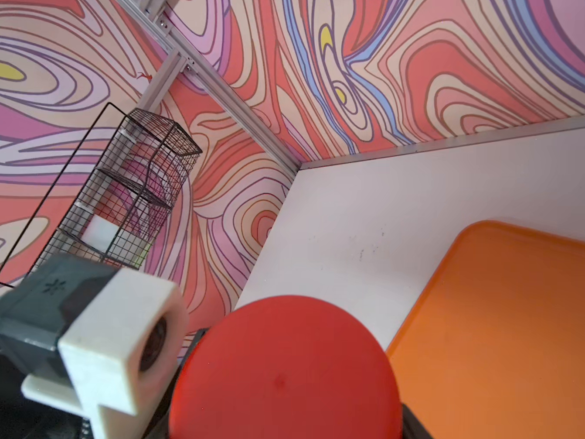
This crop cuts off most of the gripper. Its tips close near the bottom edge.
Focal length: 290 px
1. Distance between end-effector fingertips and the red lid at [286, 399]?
Estimated at 1.2 in.
